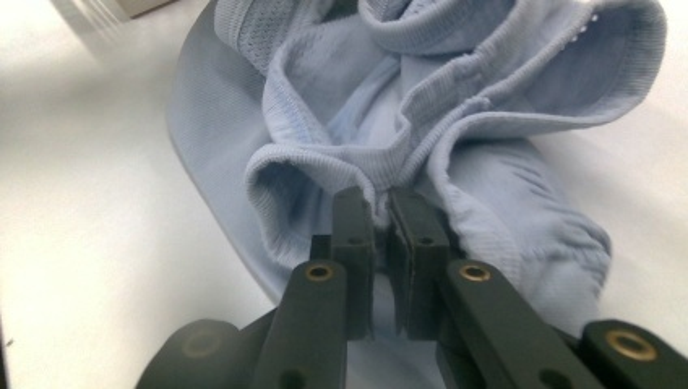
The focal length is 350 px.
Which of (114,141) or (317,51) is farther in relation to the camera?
(114,141)

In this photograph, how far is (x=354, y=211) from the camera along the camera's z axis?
0.09m

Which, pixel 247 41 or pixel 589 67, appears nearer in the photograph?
pixel 589 67

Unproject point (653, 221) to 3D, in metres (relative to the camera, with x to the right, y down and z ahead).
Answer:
(0.120, 0.011, 0.135)

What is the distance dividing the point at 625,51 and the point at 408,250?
0.09 m

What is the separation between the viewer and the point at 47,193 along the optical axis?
0.18m

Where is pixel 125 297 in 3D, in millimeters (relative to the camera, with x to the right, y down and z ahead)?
(-87, 42, 141)

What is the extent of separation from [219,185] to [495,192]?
0.389 feet

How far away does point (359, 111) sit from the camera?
0.483 ft

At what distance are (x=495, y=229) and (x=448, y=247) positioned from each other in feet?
0.07

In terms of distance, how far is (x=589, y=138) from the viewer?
162 millimetres

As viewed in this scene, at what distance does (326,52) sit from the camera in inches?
5.94

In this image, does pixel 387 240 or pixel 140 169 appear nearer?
pixel 387 240

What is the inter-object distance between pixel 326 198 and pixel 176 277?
0.234 ft

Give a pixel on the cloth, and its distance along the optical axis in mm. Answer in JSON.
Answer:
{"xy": [455, 98], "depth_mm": 116}

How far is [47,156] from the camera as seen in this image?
0.19m

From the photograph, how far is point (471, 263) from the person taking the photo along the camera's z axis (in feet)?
0.24

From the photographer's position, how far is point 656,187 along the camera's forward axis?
0.471ft
